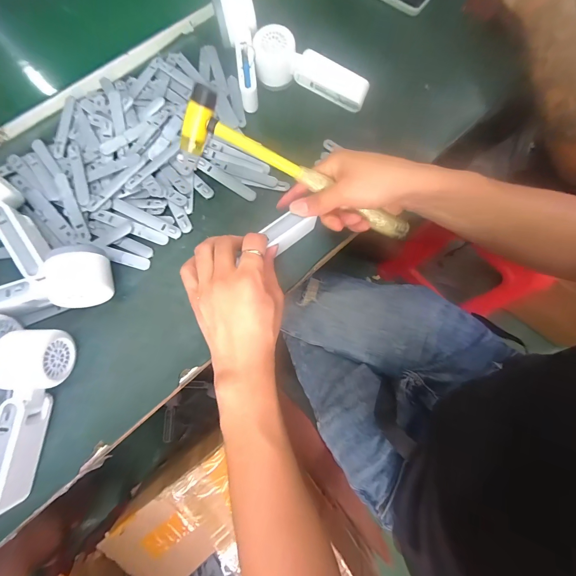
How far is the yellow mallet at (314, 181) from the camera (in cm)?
32.9
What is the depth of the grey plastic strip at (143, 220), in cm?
37.1
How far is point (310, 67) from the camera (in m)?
0.400
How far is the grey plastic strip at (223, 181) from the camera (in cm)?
39.3
